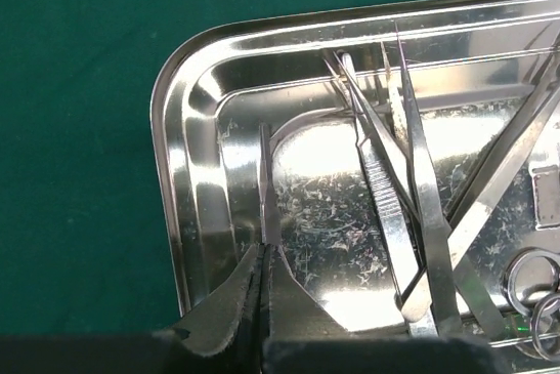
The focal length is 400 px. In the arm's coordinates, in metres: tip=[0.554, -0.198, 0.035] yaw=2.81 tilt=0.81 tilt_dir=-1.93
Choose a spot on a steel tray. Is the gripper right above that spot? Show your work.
Steel tray: pixel (182, 200)
Spot straight below the gripper: (267, 243)
Error right in the picture ~ -0.032 m
Error up in the picture ~ 0.017 m
Picture right, in the arm's axes = (cos(yaw), sin(yaw)) = (cos(2.81), sin(2.81)) = (-0.946, 0.326)
Picture up, in the arm's axes = (-sin(yaw), cos(yaw)) = (-0.326, -0.946)
Move = error right * picture right + error up * picture up = -0.032 * (-0.946, 0.326) + 0.017 * (-0.326, -0.946) = (0.025, -0.027) m
Target = tip + move = (0.554, -0.198) + (0.025, -0.027) = (0.579, -0.225) m
Distance to move = sqrt(0.025**2 + (-0.027)**2) = 0.037 m
Lined up (within 0.02 m)? 0.037 >= 0.02, so no
